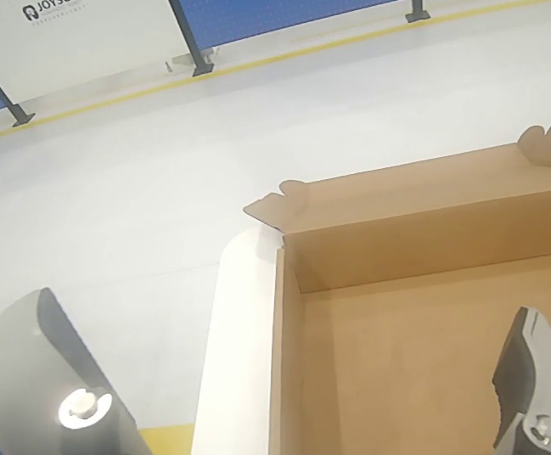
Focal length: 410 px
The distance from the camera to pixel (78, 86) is 342.6 cm.
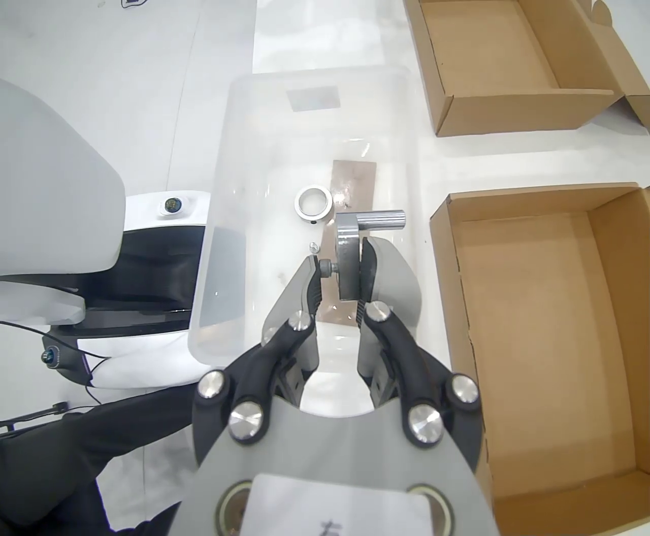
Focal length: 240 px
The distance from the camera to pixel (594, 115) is 29.7 cm.
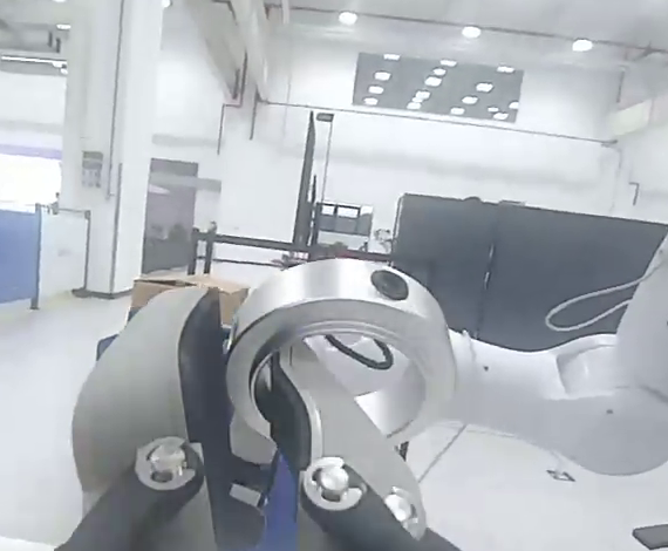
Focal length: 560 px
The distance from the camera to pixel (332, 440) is 10.1 cm.
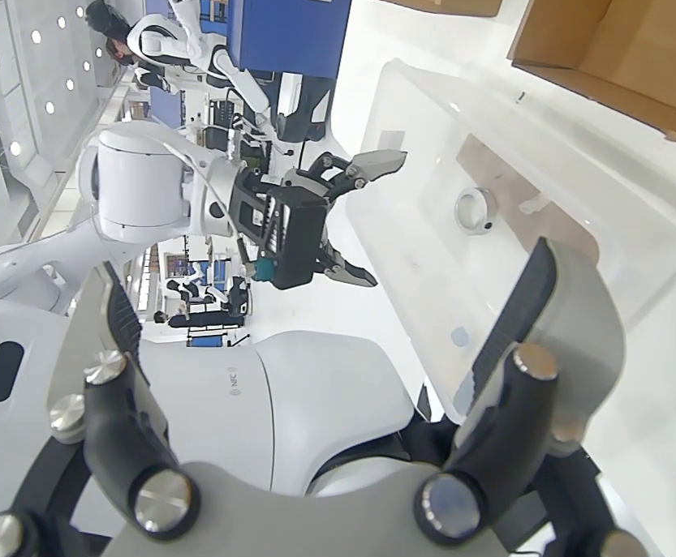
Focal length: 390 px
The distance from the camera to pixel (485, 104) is 34.2 cm.
